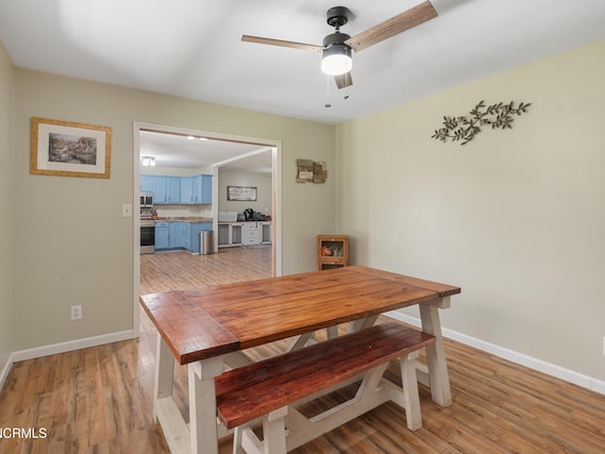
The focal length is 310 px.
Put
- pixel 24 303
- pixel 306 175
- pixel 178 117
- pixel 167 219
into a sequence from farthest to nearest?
pixel 167 219, pixel 306 175, pixel 178 117, pixel 24 303

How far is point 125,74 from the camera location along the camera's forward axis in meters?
2.45

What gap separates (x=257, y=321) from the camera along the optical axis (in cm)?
133

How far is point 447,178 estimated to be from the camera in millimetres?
2953

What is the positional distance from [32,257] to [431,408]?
3.04 meters

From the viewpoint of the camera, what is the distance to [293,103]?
127 inches

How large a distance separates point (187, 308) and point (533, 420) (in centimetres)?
199

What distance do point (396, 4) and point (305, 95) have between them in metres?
1.38

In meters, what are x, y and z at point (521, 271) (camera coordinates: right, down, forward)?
(1.68, 0.34, 2.48)

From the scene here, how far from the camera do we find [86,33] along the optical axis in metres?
1.90

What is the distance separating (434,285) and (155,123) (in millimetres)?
2688

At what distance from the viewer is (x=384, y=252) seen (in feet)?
11.6

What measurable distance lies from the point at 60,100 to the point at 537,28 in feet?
11.2

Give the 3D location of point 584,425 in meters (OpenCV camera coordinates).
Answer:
(1.54, 1.09, 1.78)

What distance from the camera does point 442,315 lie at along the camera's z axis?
3.00 meters

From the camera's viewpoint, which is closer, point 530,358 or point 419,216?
point 530,358

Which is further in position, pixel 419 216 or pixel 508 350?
pixel 419 216

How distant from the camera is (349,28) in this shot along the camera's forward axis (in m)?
1.91

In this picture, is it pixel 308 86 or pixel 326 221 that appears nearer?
pixel 308 86

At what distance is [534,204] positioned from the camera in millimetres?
2405

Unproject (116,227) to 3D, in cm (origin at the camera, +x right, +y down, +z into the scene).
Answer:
(-165, 0, 272)

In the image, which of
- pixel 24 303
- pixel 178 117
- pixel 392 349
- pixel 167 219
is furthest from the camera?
pixel 167 219

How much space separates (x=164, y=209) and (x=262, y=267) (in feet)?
13.0
